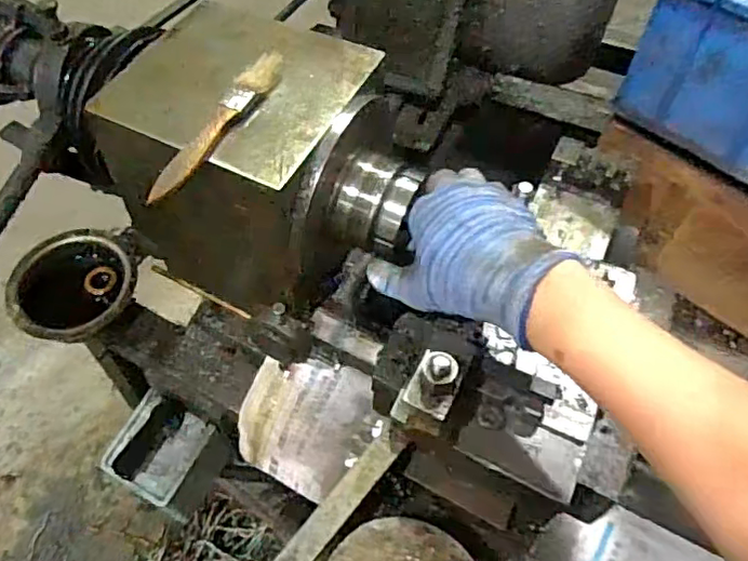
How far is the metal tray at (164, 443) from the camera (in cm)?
63.6
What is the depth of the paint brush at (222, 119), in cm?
41.9
